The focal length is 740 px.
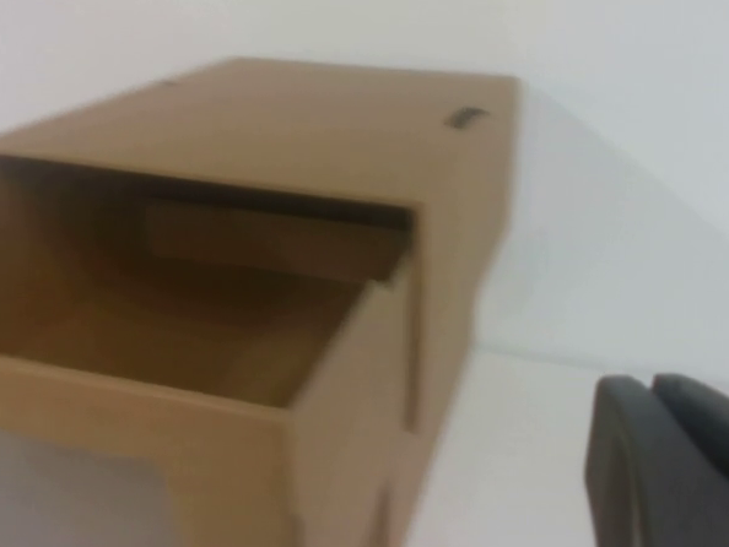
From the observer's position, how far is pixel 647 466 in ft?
0.246

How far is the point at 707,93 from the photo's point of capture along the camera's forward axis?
2.087 ft

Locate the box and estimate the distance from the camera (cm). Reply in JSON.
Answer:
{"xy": [346, 133], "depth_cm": 49.4}

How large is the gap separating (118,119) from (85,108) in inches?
1.91

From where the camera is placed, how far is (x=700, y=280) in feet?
2.336

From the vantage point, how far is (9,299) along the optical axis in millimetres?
490

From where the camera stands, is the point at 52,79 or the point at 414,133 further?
the point at 52,79

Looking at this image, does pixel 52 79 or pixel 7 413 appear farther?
pixel 52 79

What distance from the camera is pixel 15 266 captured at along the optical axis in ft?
1.615

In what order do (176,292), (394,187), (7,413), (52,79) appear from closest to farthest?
1. (7,413)
2. (394,187)
3. (176,292)
4. (52,79)

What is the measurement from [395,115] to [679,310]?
0.376m

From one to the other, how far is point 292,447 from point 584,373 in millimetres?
624

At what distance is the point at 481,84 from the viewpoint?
0.647 metres

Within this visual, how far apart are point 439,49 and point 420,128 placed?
0.201m

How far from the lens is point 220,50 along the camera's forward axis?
727 millimetres

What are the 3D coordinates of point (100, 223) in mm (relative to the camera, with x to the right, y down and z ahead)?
(-200, -38, 564)

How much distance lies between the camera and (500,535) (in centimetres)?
57.6

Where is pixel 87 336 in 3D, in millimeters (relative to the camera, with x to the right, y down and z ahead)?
(-192, 44, 517)
